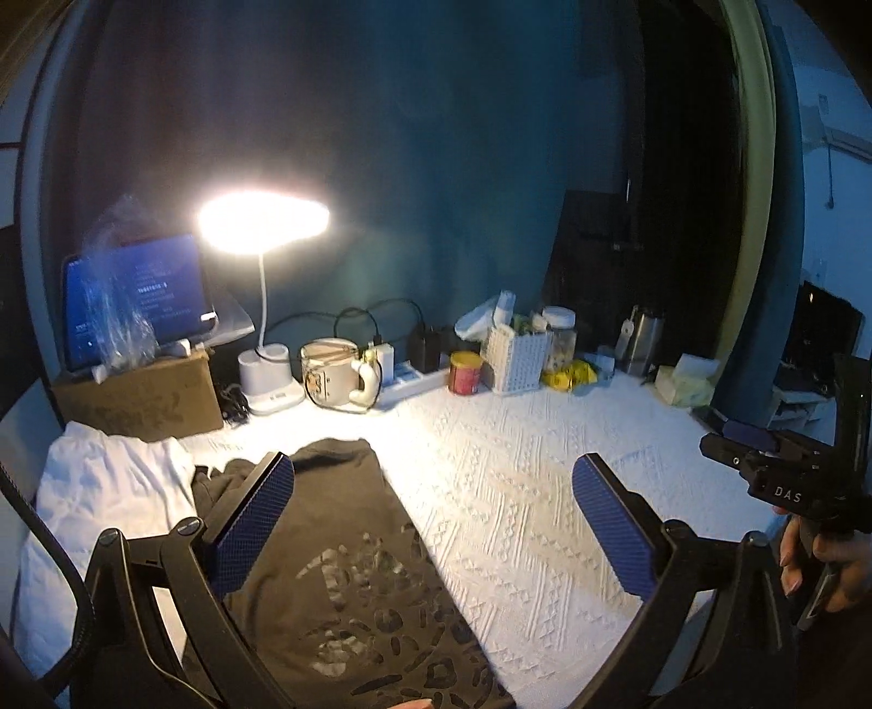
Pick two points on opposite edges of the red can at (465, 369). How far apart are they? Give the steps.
Real span ≈ 7.9 cm
Endpoints: (463, 395), (468, 351)
Span in pixels = √((468 - 463)² + (395 - 351)²) = 44 px
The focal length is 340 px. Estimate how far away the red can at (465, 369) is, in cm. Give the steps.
Distance = focal length × real span / span in pixels = 340 × 7.9 / 44 = 61.0 cm
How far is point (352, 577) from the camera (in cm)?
25.3
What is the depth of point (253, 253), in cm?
41.5
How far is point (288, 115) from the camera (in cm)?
34.0
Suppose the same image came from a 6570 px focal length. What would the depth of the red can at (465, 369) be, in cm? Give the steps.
Distance = focal length × real span / span in pixels = 6570 × 7.9 / 44 = 1179.6 cm
